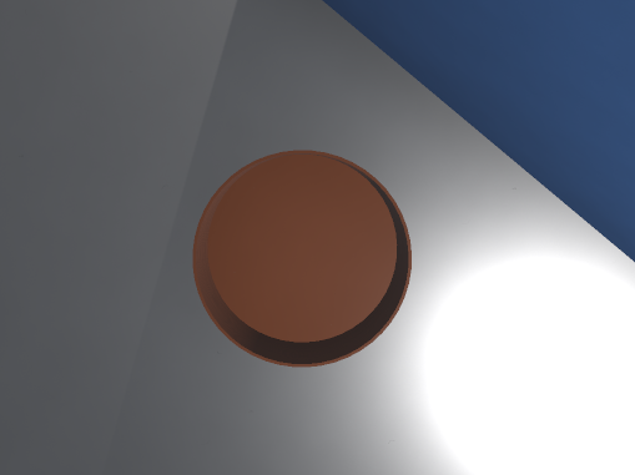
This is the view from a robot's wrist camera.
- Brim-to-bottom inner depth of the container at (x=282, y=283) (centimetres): 4.9
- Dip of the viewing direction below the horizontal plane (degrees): 84
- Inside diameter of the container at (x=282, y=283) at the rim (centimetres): 11.5
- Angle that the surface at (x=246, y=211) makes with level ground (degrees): 0
